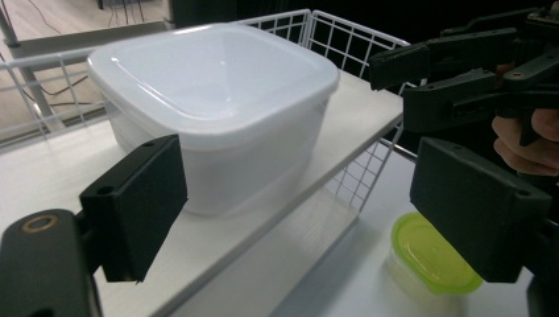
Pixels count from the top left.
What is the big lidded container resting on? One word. Shelf
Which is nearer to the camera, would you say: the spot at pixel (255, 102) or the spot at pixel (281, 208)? The spot at pixel (255, 102) is closer.
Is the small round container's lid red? No, it's lime green.
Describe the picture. Dark gripper jaws frame a view of a large lidded plastic container on a white shelf with wire sides, with a smaller green-lidded container below and a hand near another black gripper at the right.
